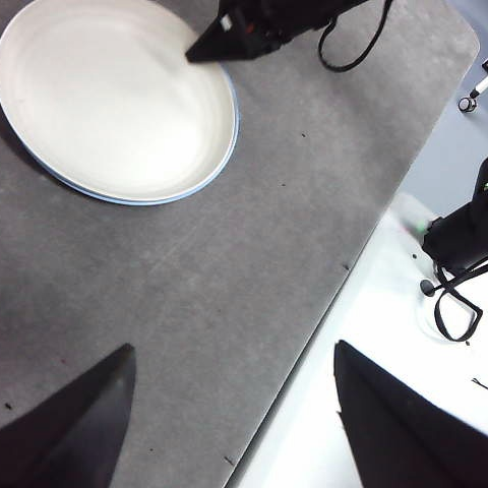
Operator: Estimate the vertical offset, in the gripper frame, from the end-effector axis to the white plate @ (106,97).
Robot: 4.9 centimetres up.
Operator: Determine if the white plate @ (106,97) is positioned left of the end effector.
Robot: Yes.
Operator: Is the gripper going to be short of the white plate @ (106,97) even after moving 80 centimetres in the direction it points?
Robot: No.
